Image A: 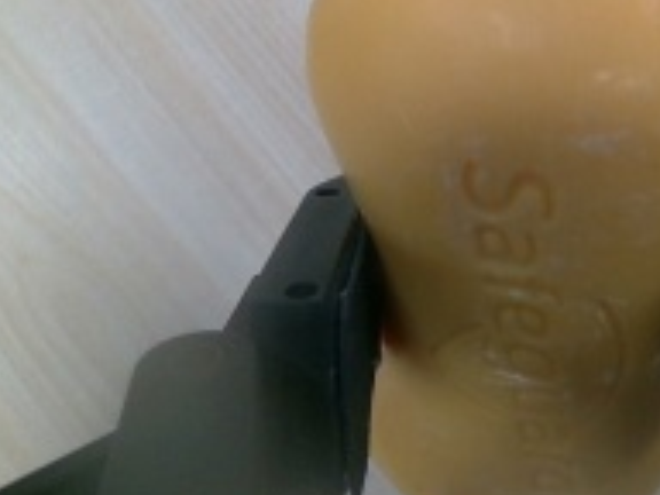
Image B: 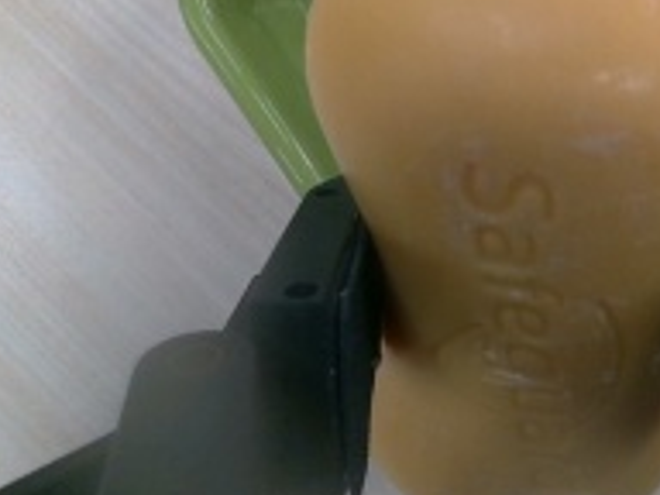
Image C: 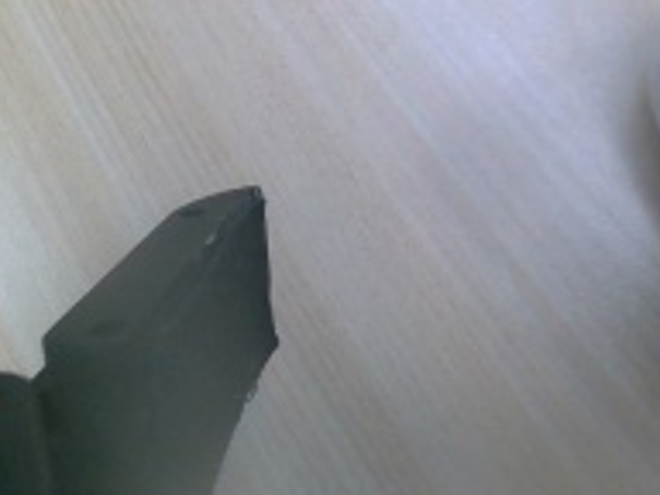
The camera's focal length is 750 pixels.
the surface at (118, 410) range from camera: 7.3 centimetres
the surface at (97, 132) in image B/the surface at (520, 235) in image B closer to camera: The surface at (520, 235) in image B
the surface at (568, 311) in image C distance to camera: 14.0 centimetres
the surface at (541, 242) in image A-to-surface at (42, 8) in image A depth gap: 12.5 centimetres
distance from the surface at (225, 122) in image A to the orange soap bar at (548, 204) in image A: 13.0 centimetres
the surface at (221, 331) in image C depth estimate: 8.9 centimetres
